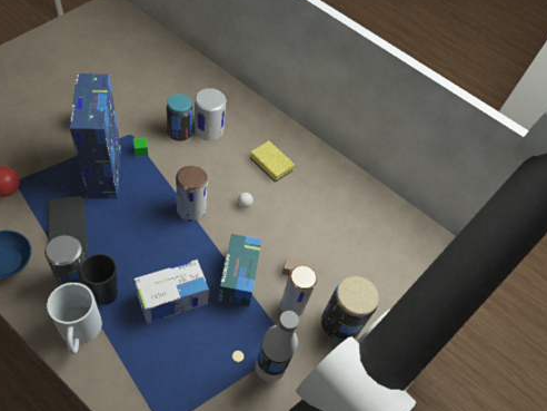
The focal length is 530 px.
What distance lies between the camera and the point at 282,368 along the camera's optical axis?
951 millimetres

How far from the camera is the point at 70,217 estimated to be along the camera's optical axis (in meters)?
1.15

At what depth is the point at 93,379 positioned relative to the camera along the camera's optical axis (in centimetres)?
96.5

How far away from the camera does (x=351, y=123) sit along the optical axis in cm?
129.5

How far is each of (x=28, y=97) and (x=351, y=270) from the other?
0.91m

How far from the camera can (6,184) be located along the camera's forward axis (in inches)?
44.42

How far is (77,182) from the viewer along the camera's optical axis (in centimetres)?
121.8

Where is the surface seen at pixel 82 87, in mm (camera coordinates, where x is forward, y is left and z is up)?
(1081, 383, 235)

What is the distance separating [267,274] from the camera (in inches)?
45.16

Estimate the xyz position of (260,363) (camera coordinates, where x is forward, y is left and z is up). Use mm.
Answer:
(967, 23, -293)

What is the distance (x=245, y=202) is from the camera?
1.22 metres

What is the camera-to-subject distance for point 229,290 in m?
1.04

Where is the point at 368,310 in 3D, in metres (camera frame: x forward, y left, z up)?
(0.978, -0.176, -0.194)

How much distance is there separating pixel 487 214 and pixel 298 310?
54.6cm

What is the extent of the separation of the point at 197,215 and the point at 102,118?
287 millimetres
